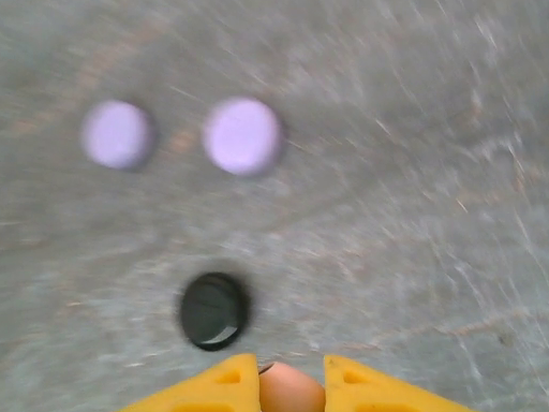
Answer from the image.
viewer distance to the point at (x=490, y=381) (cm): 21
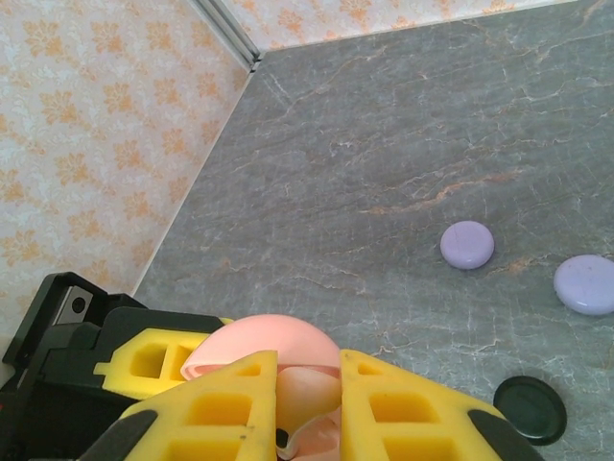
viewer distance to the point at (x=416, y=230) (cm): 42
